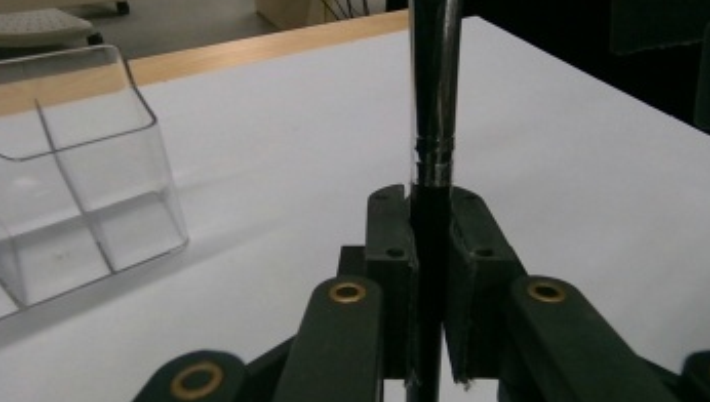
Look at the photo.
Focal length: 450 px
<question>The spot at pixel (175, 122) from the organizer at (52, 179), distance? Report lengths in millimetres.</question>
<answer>170mm</answer>
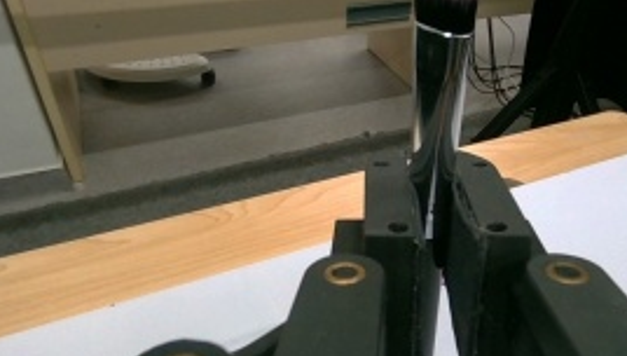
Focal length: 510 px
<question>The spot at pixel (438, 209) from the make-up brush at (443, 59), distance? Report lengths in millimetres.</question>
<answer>29mm</answer>
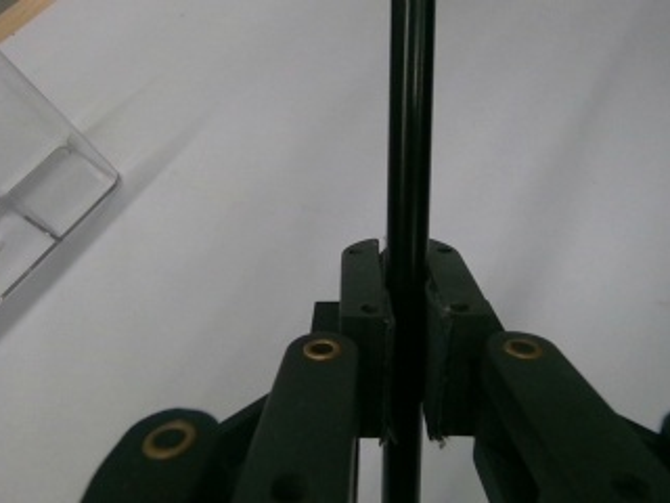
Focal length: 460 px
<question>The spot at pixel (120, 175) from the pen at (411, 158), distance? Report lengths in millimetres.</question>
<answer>200mm</answer>
